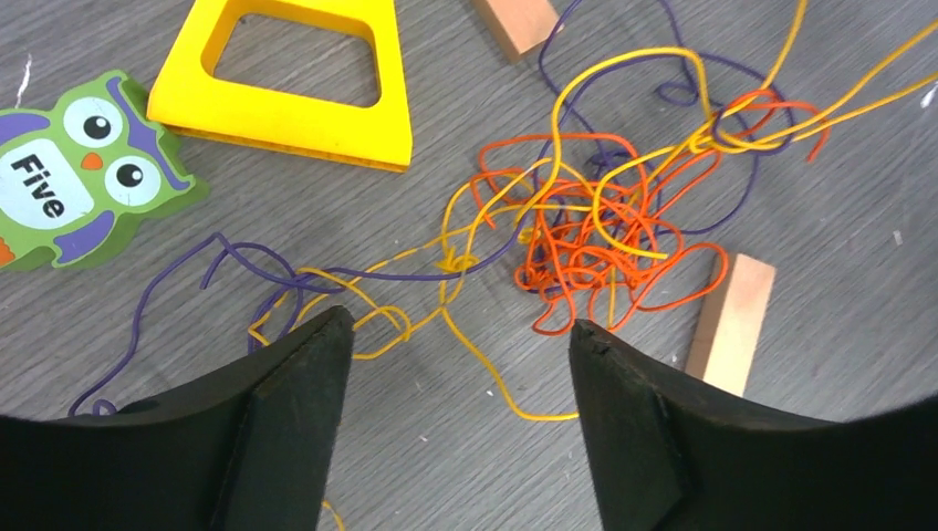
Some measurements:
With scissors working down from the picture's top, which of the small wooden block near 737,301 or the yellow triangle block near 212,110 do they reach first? the yellow triangle block
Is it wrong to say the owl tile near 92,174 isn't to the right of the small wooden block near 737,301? no
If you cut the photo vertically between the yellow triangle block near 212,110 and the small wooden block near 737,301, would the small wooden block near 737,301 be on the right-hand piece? yes
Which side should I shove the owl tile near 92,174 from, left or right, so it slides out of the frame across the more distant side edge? left
